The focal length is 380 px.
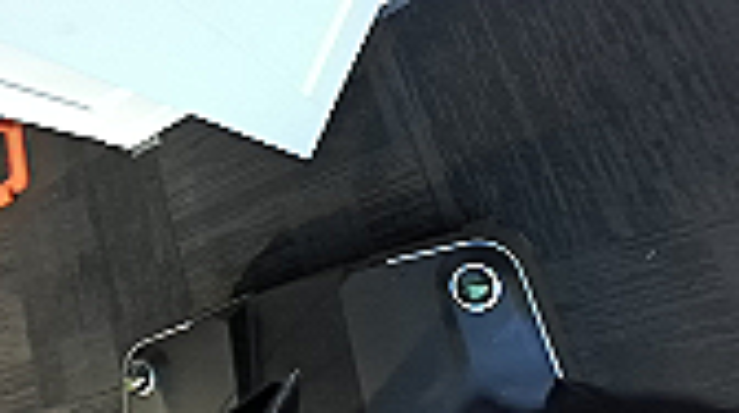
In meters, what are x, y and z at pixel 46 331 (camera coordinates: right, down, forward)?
(-0.910, 0.355, 1.109)

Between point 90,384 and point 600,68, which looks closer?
point 600,68

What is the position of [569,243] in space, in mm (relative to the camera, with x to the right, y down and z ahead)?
(369, 60, 671)

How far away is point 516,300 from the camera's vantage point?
43.7 centimetres

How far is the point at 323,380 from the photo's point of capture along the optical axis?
54.1 centimetres

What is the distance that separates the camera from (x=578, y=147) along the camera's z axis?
677mm

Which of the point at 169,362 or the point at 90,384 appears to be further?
the point at 90,384

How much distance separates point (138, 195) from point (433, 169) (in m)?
0.781

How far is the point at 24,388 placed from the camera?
3.691 feet

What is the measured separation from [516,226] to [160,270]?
0.850 m

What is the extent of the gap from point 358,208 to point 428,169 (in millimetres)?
167

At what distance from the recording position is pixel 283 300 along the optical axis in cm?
60.5

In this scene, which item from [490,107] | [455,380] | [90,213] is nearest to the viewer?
[455,380]

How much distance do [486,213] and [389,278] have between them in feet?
1.016

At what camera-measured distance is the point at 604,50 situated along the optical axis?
67.2 centimetres

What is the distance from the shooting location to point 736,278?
1.930 feet

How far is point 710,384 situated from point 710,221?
253mm

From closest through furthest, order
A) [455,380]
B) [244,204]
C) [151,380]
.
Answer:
[455,380] < [151,380] < [244,204]

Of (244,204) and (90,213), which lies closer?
(244,204)

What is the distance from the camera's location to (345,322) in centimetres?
55.4

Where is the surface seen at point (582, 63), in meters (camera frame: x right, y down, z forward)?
(0.400, -0.262, 0.682)

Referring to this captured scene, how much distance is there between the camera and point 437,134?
763 millimetres

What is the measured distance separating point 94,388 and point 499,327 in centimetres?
110.7
